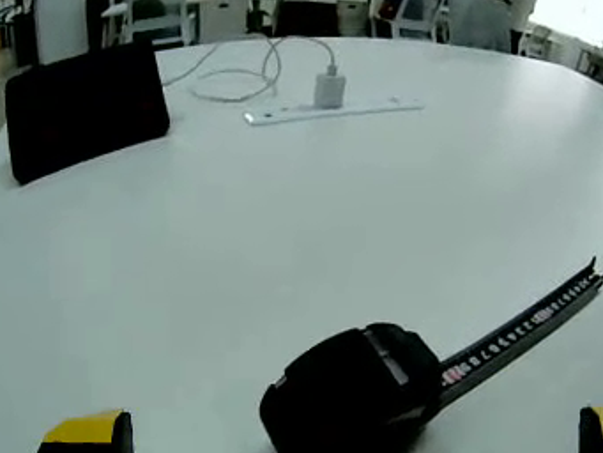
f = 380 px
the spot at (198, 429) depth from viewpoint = 194 mm
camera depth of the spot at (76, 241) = 315 mm
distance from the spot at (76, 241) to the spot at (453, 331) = 338 mm
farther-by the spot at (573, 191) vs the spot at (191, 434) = 234 mm
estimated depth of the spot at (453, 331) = 251 mm
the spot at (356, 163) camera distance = 436 mm
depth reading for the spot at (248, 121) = 524 mm
